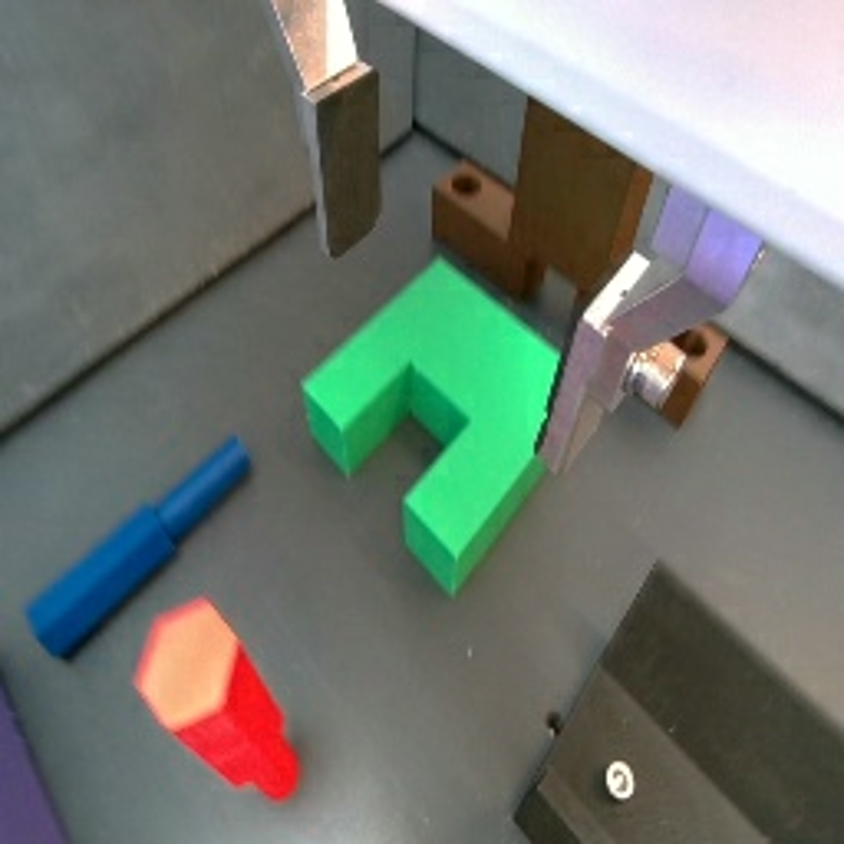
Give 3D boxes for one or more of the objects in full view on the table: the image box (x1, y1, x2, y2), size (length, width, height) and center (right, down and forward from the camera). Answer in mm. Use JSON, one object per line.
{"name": "red hexagonal peg", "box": [135, 597, 300, 801], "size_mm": [23, 20, 100], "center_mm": [-55, 73, 158]}
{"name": "green U-shaped block", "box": [303, 260, 557, 597], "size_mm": [101, 101, 30], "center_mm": [12, -2, 261]}

